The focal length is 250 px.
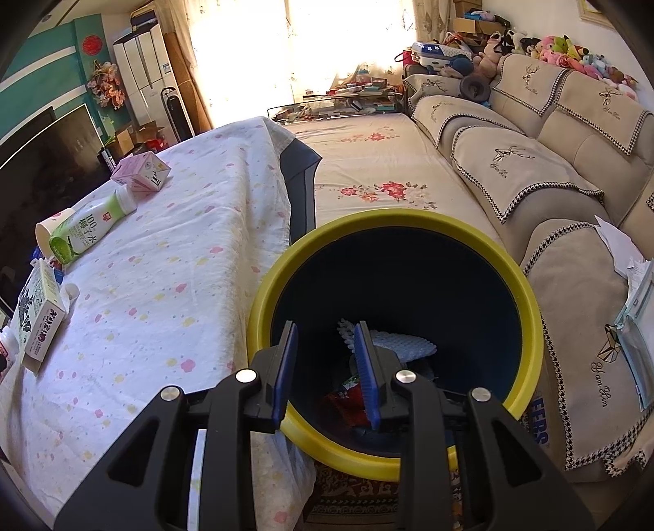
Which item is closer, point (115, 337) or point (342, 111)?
point (115, 337)

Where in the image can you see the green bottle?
(88, 231)

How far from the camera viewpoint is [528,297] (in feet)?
0.504

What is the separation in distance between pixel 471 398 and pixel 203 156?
1.290 feet

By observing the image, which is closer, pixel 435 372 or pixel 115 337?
pixel 115 337

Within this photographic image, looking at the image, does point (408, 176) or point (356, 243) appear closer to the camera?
point (356, 243)

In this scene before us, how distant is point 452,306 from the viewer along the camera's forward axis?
248 mm

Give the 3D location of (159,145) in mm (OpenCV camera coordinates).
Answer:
(-1531, -1135, 1758)

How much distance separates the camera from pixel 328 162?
1.371 m

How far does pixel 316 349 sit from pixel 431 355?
0.514ft

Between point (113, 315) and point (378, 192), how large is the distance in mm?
1095

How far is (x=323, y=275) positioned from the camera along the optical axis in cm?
25.1

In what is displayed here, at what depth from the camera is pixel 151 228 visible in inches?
8.52

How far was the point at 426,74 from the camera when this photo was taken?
139.6 centimetres

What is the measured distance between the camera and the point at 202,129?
2203 mm

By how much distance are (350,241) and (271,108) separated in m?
2.581

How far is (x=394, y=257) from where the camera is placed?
0.258m

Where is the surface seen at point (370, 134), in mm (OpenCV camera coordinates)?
(329, -946, 1599)
